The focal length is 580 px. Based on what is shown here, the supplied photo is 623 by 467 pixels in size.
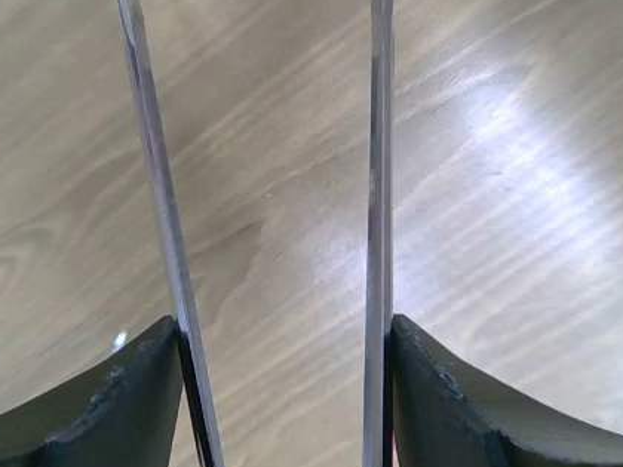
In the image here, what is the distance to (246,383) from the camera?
0.282 metres

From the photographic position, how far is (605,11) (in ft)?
0.798

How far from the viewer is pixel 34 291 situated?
0.270 meters

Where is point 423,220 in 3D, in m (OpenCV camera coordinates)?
(0.050, -0.006, 0.263)

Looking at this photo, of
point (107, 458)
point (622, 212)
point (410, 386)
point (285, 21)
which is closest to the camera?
point (107, 458)

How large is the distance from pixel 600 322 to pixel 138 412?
0.242m

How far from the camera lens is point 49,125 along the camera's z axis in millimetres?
252

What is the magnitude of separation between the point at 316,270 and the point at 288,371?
5.3 centimetres

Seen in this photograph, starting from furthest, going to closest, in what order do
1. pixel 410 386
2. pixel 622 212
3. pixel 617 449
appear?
pixel 622 212, pixel 410 386, pixel 617 449

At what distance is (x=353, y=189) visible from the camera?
260 millimetres

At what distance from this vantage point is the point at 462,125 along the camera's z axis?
0.831 feet

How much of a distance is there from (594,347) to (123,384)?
0.251 metres

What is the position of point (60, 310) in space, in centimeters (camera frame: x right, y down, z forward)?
(-12.1, 3.7, 27.3)

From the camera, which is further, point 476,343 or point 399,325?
point 476,343

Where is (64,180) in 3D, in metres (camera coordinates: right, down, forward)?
(-0.112, -0.024, 0.258)

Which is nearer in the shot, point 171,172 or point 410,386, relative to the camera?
point 410,386

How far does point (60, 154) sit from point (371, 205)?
141 millimetres

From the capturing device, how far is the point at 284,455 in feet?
0.958

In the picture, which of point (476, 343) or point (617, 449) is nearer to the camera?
point (617, 449)

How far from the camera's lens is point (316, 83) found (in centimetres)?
24.9

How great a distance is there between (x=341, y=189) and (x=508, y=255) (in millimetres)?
82

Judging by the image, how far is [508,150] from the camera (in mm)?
256

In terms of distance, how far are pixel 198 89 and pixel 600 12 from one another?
0.555 ft
